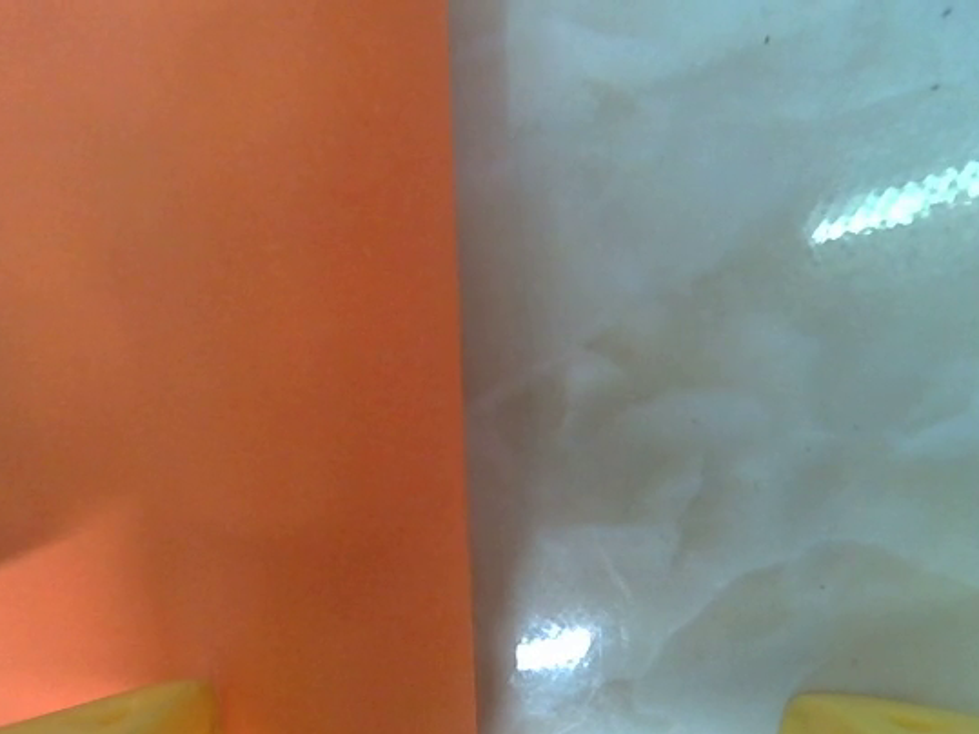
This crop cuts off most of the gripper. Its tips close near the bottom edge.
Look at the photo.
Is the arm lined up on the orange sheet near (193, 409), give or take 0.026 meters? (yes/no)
no
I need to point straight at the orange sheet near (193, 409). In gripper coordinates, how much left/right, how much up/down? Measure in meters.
0.04 meters to the left; 0.04 meters up
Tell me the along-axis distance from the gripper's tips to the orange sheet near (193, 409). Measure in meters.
0.01 meters
